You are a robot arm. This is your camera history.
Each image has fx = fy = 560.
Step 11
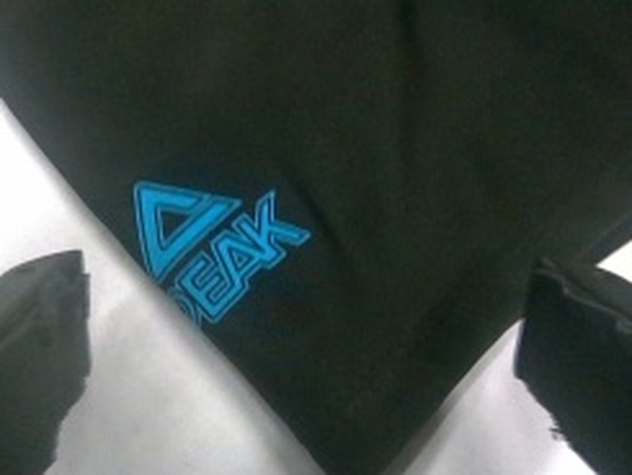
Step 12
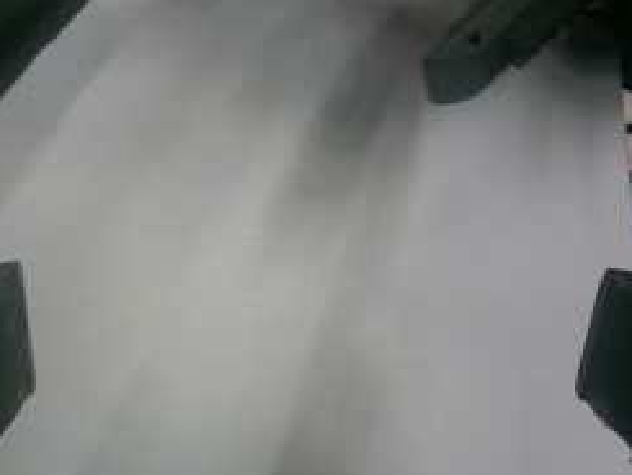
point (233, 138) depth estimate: 0.185 m.
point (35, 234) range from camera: 0.141 m.
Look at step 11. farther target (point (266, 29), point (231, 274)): Point (266, 29).
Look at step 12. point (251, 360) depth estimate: 0.142 m.
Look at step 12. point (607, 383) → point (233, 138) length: 0.133 m.
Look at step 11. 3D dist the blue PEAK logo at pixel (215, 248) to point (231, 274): 0.006 m.
